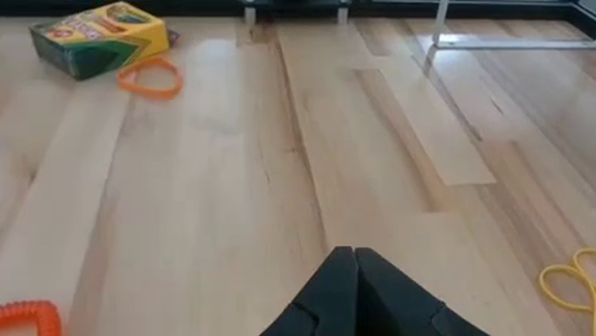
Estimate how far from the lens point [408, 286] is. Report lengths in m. 0.081 metres
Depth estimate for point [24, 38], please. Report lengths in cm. 46.7 centimetres
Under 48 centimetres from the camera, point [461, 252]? Yes
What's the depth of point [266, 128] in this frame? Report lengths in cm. 36.5 centimetres
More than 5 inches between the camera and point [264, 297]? Yes
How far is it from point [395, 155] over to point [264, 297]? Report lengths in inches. 6.3 inches
